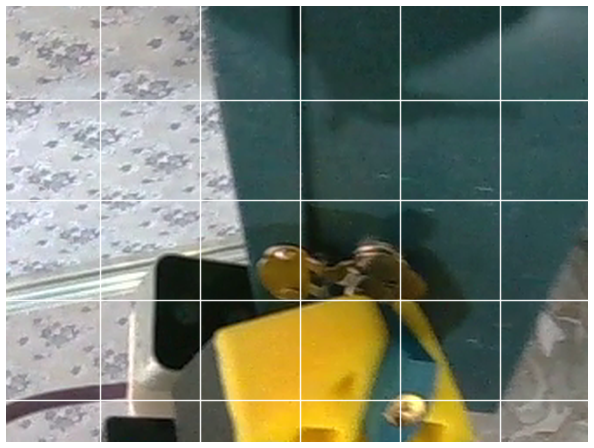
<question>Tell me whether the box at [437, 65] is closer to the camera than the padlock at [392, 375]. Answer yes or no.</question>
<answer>yes</answer>
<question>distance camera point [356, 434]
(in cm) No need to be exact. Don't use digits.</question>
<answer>fourteen centimetres</answer>
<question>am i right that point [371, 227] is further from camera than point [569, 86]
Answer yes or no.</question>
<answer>yes</answer>
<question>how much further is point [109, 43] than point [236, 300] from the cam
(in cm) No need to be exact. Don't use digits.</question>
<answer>forty-three centimetres</answer>
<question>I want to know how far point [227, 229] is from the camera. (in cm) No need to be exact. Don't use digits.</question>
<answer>ninety-six centimetres</answer>
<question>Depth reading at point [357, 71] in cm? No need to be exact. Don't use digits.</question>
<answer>eleven centimetres</answer>
